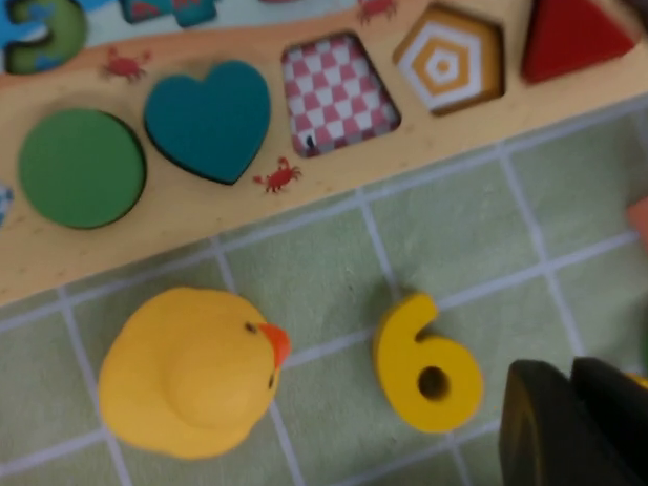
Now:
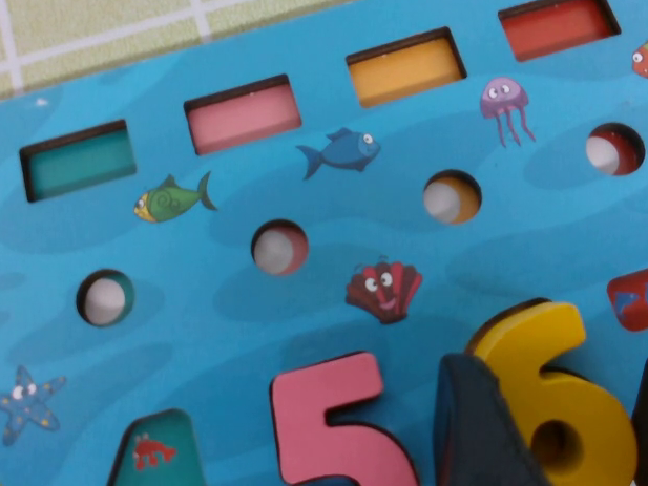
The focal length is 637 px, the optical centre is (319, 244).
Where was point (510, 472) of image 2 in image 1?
on the gripper
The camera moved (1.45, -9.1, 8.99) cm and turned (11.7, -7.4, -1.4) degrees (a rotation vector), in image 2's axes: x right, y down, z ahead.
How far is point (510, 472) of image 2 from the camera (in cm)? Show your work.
Match in image 1: it moves with the camera, so can't triangulate
Estimated depth ≈ 7.7 cm
